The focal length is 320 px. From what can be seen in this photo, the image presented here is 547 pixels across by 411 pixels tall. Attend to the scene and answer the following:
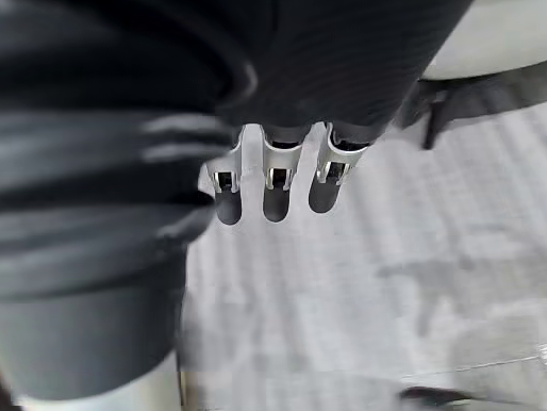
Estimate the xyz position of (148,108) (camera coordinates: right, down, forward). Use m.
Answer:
(-0.019, -0.014, 0.048)

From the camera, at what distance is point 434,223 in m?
0.585

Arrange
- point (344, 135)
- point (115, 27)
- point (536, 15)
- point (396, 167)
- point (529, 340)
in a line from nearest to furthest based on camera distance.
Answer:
point (115, 27) < point (344, 135) < point (536, 15) < point (529, 340) < point (396, 167)

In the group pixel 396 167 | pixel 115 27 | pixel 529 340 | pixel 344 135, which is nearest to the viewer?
pixel 115 27

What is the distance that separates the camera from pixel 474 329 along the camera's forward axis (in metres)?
0.508

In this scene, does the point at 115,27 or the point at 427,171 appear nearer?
the point at 115,27

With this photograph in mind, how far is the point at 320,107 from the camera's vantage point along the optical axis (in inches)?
2.95

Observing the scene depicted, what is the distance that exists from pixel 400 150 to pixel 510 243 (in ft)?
0.810

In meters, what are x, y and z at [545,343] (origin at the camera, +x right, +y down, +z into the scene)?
(0.402, 0.204, 0.477)

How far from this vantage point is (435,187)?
609mm

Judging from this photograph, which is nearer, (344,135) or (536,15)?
(344,135)

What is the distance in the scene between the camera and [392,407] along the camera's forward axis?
1.614ft

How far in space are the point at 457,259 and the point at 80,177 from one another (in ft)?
2.021

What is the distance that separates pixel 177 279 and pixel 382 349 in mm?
557

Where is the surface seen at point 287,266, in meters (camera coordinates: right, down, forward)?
(0.028, 0.122, 0.630)

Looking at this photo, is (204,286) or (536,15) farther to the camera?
(204,286)

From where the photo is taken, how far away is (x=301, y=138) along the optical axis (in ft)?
0.404

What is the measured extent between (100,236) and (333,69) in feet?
0.167

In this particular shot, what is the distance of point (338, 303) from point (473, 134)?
40.1cm

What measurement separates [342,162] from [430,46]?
7.2 centimetres

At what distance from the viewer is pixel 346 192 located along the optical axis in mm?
657

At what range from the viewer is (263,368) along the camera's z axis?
0.566 meters

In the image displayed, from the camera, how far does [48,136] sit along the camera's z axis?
42mm
